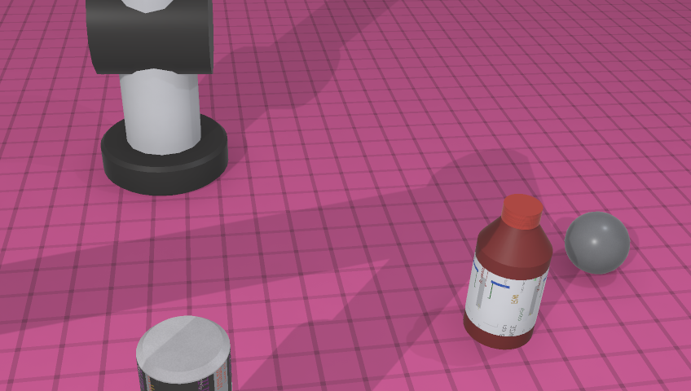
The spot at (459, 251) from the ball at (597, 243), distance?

Roughly 128 millimetres.

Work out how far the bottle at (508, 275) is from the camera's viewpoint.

I'd estimate 600 millimetres.

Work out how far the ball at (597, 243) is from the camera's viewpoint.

It's about 695 millimetres away.

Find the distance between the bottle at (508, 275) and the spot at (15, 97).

Somewhere around 674 millimetres.

